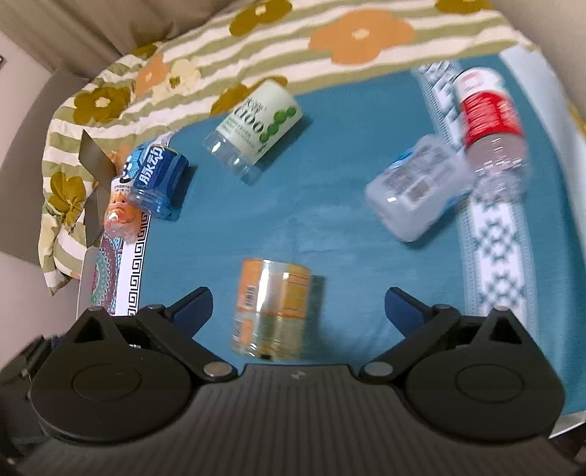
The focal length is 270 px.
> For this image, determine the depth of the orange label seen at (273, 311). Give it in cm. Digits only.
19.9
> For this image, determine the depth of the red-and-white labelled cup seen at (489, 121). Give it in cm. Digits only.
17.8
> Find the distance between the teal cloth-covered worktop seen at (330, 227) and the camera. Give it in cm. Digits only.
26.5
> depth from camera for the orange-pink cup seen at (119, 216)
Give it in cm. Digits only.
32.6
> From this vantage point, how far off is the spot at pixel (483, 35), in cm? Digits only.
42.4
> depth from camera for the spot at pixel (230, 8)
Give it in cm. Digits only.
93.4
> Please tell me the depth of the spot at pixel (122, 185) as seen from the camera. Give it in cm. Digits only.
34.5
